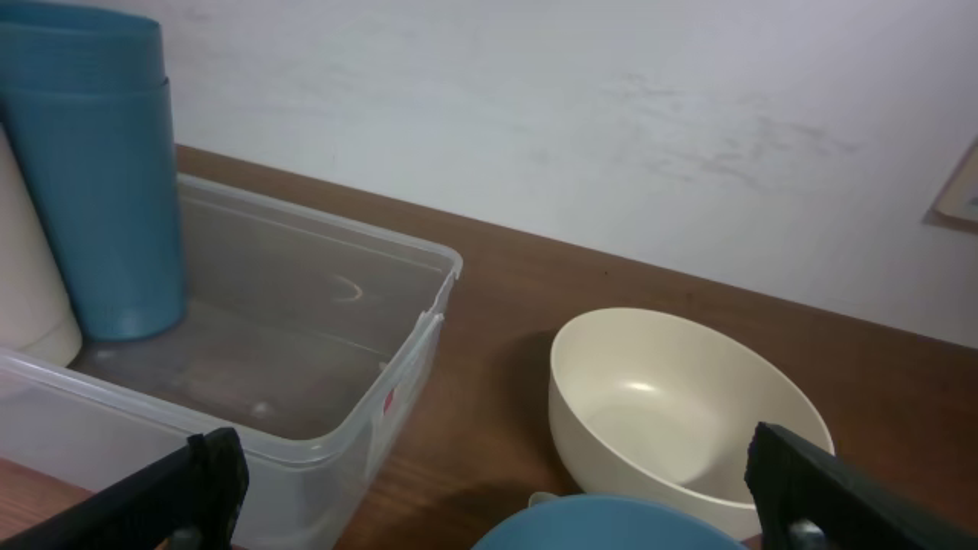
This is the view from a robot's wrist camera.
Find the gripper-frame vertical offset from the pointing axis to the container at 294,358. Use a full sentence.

The up/down offset of the container at 294,358 from the tool axis, in the end effector's frame, is 134 millimeters down.

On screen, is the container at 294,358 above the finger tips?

Yes.

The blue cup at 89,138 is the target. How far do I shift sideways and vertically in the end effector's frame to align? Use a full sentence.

In the gripper frame, pointing the fingers straight at the blue cup at 89,138 calls for a shift of 213 millimeters to the left and 28 millimeters up.

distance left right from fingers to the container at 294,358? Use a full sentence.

Relative to the jaws, the side-to-side position of the container at 294,358 is 140 millimeters to the left.

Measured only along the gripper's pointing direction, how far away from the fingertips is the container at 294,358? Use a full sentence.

The container at 294,358 lies ahead of the gripper tips, along the gripper axis, by 228 millimeters.

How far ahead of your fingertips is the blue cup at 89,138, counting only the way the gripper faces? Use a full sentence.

For the fingertips to be even with the blue cup at 89,138, the arm must advance 196 millimeters.

